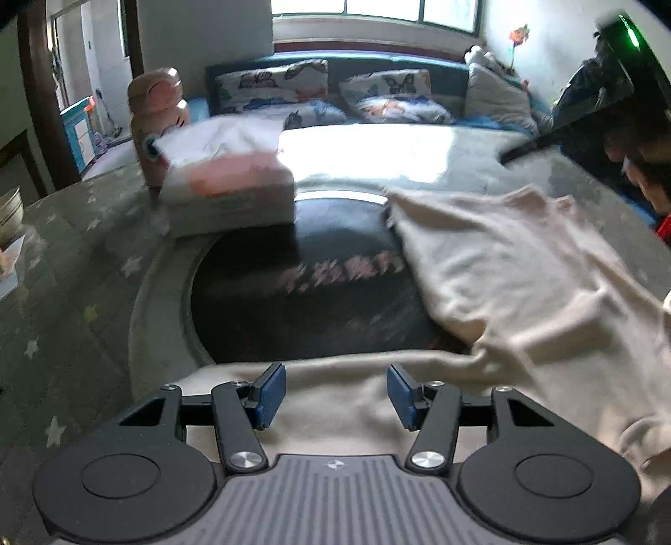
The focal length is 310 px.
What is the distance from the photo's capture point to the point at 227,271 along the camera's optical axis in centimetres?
24.5

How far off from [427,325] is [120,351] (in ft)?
0.743

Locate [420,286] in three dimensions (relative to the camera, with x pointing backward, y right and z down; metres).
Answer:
(-0.235, 0.064, -0.007)

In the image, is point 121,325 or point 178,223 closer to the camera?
point 121,325

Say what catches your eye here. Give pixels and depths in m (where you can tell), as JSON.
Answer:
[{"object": "dark round inset", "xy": [302, 302], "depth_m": 0.226}, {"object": "cream-coloured garment", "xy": [516, 268], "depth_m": 0.242}, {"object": "pink bottle", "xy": [157, 122], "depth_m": 0.279}, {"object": "bowl", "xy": [11, 210]}, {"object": "grey star-patterned tablecloth", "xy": [63, 302]}, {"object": "pink-and-white tissue pack", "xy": [229, 193], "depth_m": 0.245}]

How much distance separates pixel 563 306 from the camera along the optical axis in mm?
209

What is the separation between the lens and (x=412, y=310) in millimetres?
223

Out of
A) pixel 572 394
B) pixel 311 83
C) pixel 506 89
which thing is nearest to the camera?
pixel 572 394

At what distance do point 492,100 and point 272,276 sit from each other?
7.352 ft

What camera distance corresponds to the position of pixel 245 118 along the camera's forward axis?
23.8cm

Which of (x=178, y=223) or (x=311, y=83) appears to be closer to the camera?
(x=178, y=223)

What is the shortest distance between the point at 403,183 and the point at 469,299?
185 millimetres

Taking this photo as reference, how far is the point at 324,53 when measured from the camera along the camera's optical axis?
1443 millimetres

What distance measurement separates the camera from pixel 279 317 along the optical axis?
216 millimetres

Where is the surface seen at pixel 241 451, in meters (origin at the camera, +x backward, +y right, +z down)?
(-0.062, -0.022, 0.036)

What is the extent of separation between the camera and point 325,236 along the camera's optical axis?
27.7 cm

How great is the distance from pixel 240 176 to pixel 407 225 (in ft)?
0.511

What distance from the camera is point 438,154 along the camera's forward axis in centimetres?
41.6
